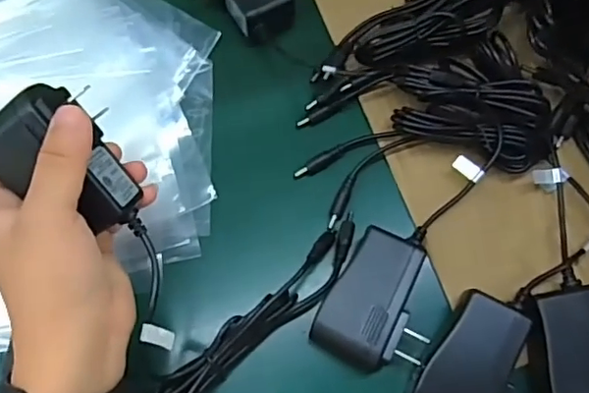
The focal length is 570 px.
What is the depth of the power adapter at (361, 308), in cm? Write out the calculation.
Opposite edges: (394, 234), (343, 361)
Real size ≈ 7.9 cm
Size in pixels = √((394 - 343)² + (361 - 234)²) = 137 px
Distance from the camera = focal length × real size / size in pixels = 570 × 7.9 / 137 = 32.9 cm
